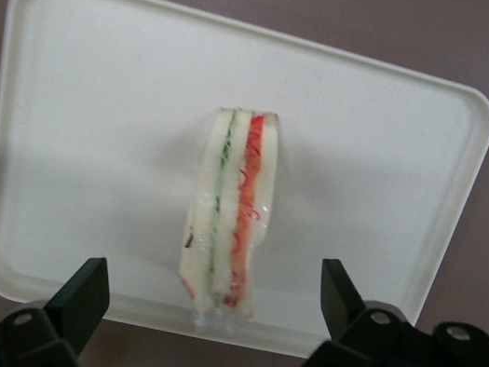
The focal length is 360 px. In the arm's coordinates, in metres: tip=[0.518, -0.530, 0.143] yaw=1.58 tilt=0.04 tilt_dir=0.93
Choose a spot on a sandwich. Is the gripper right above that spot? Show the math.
Sandwich: at (230, 214)
Where the gripper would land: (221, 204)
Gap right in the image ≈ 0.005 m
Gap up in the image ≈ -0.007 m
Image right, in the arm's axes = (cos(yaw), sin(yaw)) = (cos(1.58), sin(1.58)) = (-0.009, 1.000)
Image up, in the arm's axes = (-sin(yaw), cos(yaw)) = (-1.000, -0.009)
Move = gap right × image right + gap up × image up = 0.005 × (-0.009, 1.000) + (-0.007) × (-1.000, -0.009) = (0.007, 0.005) m
Target = tip + move = (0.518, -0.530) + (0.007, 0.005) = (0.525, -0.525) m
Distance to move = √(0.007² + 0.005²) = 0.009 m
Lined up (within 0.02 m)? 0.009 < 0.02, so yes
